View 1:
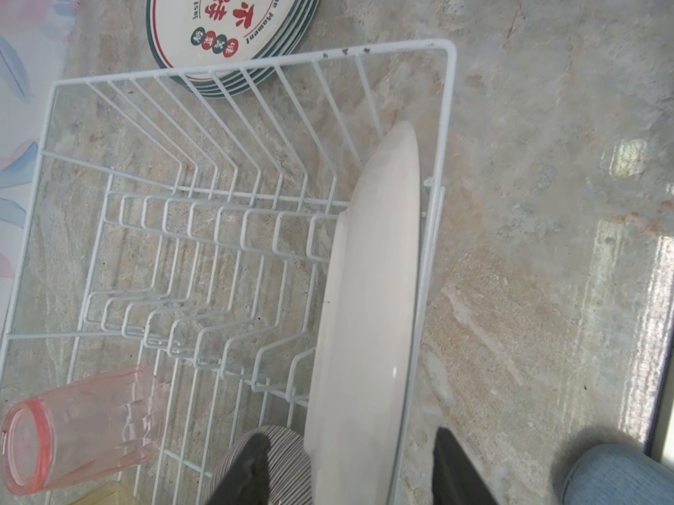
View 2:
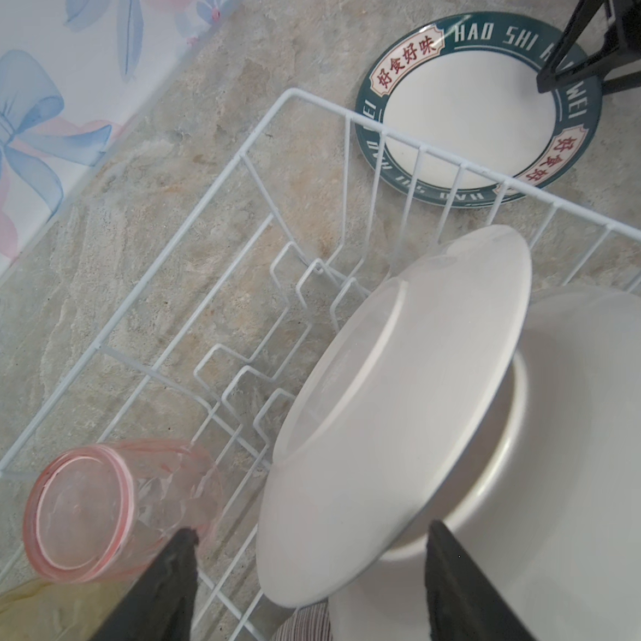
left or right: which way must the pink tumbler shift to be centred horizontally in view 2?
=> Right.
